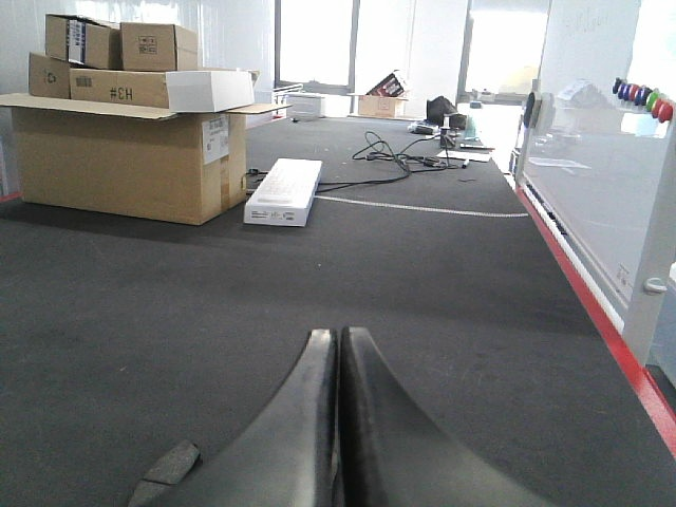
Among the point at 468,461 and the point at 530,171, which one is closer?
the point at 468,461

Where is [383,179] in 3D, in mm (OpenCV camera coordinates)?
(155, -190, 1717)

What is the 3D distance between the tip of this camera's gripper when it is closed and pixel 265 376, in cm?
52.2

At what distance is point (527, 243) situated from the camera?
1.145 m

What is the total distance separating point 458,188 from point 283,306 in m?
0.998

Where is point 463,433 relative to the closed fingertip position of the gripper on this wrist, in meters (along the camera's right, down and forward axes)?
(0.130, 0.173, 0.420)

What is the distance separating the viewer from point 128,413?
54.3 cm

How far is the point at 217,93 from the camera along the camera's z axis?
1.005m

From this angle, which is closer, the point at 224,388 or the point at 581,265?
the point at 224,388

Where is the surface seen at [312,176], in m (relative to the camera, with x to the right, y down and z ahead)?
(-0.068, -0.166, 1.439)

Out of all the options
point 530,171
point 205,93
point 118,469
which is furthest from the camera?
point 530,171

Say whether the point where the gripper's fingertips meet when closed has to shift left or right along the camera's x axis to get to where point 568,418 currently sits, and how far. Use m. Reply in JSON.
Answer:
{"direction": "right", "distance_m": 0.253}

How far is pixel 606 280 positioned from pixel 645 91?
1.024 ft

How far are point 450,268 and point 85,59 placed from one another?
891 mm

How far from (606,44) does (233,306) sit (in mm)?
898

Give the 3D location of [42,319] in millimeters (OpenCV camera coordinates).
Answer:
(-402, 114, 718)

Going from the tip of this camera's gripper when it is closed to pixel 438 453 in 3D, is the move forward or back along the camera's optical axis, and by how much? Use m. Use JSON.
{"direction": "back", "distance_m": 0.050}

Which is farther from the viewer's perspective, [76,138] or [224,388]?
[76,138]

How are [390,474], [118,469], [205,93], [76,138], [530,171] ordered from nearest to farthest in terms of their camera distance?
[390,474], [118,469], [205,93], [76,138], [530,171]

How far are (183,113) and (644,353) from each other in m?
0.879

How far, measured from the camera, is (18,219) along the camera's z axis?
1119mm

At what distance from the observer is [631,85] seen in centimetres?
88.0

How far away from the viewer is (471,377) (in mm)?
640

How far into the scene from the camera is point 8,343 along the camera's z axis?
0.656m

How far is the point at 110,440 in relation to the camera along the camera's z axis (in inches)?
19.84

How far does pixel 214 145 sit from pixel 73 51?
1.174 feet

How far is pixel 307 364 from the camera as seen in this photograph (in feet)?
0.325
